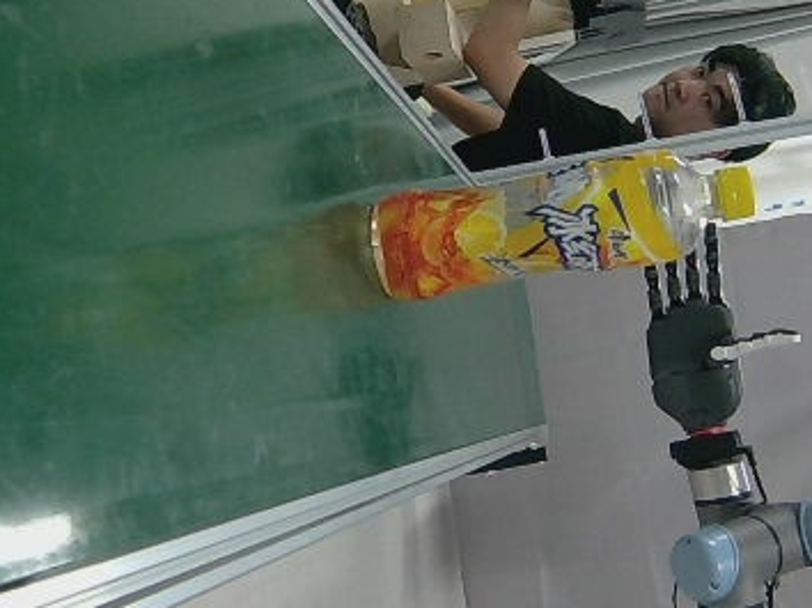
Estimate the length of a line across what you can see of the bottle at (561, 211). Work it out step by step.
Actual span ≈ 6.2 cm
Opposite edges: (555, 171), (570, 269)
Span in the image = √((570 − 555)² + (269 − 171)²) = 99 px
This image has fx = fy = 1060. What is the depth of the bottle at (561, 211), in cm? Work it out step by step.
Depth = focal length × actual span ÷ span in the image = 1060 × 6.2 ÷ 99 = 66.4 cm
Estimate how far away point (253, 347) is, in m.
0.410
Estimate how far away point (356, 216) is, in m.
0.619
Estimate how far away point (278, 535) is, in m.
0.399
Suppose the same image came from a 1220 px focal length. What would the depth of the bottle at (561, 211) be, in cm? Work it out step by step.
Depth = focal length × actual span ÷ span in the image = 1220 × 6.2 ÷ 99 = 76.4 cm
